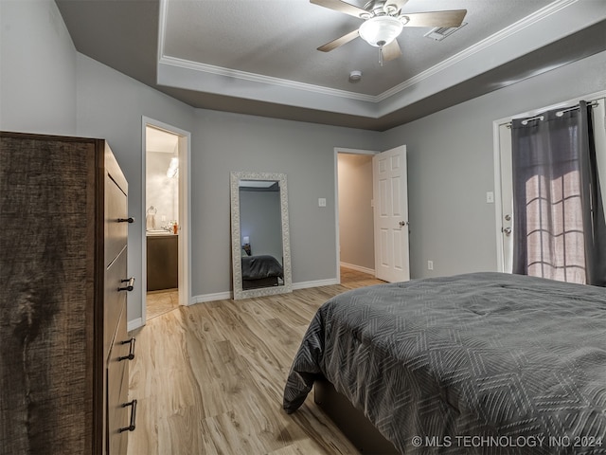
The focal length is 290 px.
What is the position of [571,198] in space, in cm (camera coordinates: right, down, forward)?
(243, -26, 266)

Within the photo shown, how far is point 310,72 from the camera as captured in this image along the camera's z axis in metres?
3.37

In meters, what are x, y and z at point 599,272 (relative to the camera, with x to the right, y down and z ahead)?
(2.50, 0.38, 2.48)

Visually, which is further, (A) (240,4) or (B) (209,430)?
(A) (240,4)

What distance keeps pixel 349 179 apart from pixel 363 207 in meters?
0.70

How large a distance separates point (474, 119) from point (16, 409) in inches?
167

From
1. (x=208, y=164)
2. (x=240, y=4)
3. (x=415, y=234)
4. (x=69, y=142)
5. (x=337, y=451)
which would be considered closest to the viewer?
(x=69, y=142)

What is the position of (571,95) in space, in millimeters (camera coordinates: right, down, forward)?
(2449, -1205, 2688)

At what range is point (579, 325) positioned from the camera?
3.35 feet

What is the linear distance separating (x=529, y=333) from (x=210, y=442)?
141 cm

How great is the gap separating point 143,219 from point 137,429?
1943 mm

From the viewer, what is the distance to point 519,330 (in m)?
0.99

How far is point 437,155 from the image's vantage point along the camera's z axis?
398 centimetres

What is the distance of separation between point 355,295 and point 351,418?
1.81ft

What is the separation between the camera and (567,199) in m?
2.69

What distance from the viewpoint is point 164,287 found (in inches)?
176

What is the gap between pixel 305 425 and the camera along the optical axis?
149 cm

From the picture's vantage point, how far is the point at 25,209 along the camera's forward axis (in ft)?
1.88

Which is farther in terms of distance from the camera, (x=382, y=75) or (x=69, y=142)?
(x=382, y=75)

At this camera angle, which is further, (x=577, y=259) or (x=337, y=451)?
(x=577, y=259)

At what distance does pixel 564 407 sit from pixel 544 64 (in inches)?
129

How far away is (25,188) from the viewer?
0.57 meters

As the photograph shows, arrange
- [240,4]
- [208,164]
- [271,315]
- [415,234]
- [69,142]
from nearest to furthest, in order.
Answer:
1. [69,142]
2. [240,4]
3. [271,315]
4. [208,164]
5. [415,234]
